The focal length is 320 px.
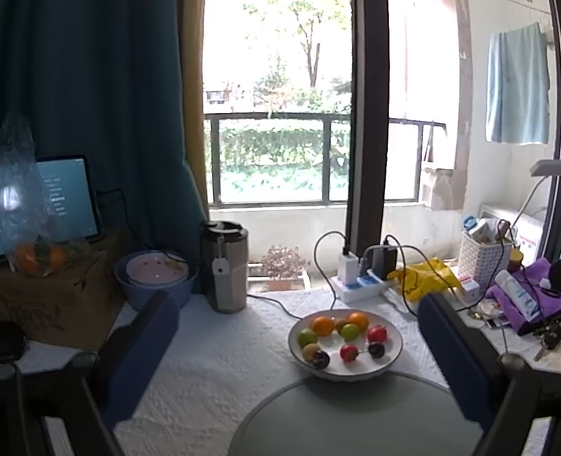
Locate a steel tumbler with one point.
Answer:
(224,266)

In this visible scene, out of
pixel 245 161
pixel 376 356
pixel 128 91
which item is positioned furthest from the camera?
pixel 245 161

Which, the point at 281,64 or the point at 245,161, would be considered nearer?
the point at 281,64

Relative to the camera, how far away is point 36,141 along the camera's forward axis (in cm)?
45.5

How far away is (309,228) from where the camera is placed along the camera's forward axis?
6.878 ft

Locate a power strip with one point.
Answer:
(359,284)

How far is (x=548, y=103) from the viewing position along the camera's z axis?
43.29 inches

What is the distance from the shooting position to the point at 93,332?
41.8cm

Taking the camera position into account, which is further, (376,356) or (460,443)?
(376,356)

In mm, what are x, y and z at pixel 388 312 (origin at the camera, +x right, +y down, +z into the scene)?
(206, 165, 570)

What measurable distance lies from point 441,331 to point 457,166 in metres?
2.42

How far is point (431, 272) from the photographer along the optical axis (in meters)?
0.58

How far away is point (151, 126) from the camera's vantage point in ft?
1.54

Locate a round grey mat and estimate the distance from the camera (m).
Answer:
[349, 453], 0.288 m

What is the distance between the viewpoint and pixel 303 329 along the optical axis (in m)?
0.48

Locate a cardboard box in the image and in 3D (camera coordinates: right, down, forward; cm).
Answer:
[51,294], at (-34.9, 10.6, 38.0)

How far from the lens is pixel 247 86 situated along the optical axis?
5.940 ft

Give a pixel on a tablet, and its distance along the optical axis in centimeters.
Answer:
[41,196], 40.5 centimeters

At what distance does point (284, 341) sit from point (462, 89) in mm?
2267

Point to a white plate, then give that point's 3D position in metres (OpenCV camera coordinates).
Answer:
(384,364), at (0.151, 0.205, 0.419)

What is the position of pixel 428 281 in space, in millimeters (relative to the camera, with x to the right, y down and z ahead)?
(284, 106, 554)

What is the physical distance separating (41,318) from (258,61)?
5.968 feet

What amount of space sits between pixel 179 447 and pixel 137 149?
1.608ft
